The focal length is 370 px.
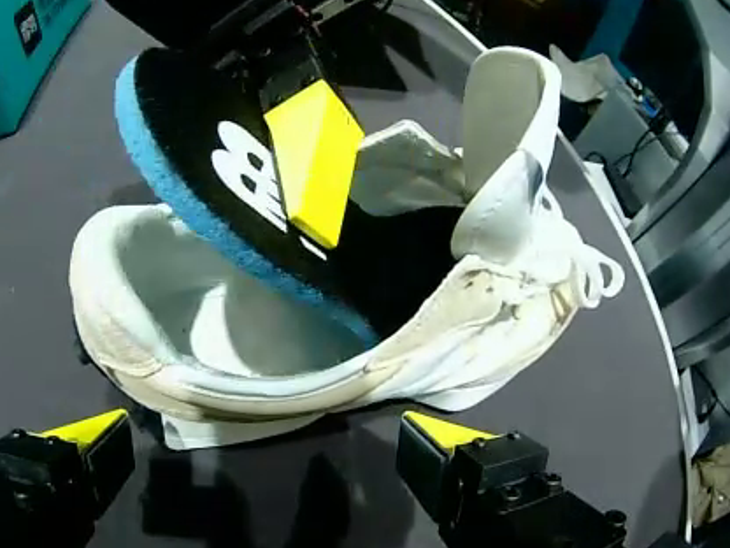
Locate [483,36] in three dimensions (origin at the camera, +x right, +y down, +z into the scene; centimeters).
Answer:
(100.1, -176.6, 230.5)

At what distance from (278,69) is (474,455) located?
0.120 metres

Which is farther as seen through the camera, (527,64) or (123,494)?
(123,494)

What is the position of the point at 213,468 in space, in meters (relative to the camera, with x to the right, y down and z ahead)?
(-0.070, 0.096, 0.153)

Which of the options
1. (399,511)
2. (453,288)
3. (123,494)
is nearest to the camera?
(453,288)

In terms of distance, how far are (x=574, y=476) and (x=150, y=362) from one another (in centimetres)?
27.1

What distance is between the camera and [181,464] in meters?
0.149

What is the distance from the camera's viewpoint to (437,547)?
163 millimetres

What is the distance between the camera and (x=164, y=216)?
0.344 feet

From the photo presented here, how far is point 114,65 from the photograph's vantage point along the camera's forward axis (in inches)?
10.97

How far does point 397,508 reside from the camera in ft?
0.555

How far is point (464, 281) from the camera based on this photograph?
106 mm

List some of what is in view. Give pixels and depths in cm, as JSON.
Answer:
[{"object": "insole", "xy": [199, 155], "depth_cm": 6.1}]

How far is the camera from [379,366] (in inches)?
4.29

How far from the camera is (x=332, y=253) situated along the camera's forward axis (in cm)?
9.8

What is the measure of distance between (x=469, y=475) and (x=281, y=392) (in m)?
0.059

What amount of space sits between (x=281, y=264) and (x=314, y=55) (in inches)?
2.80

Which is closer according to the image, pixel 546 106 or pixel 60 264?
pixel 546 106
